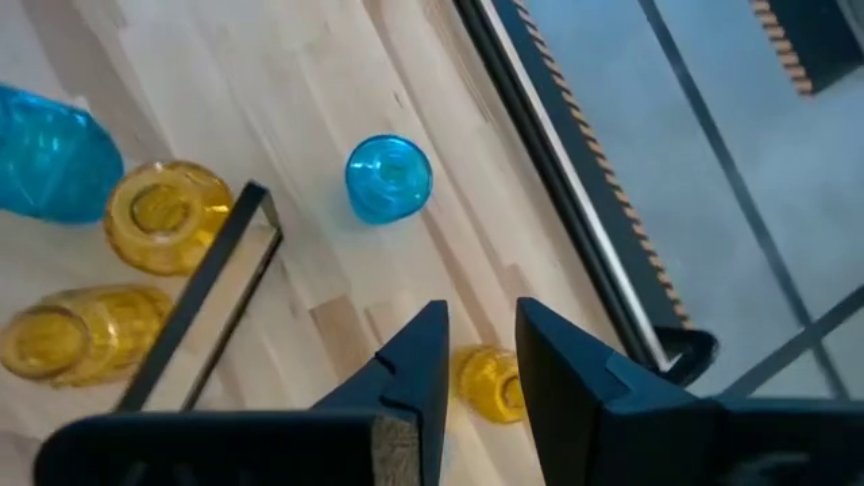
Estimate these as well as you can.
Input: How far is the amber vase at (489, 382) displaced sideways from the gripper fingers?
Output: 3 centimetres to the right.
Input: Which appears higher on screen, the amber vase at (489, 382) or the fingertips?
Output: The fingertips.
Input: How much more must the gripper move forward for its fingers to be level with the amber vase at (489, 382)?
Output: 19 centimetres.
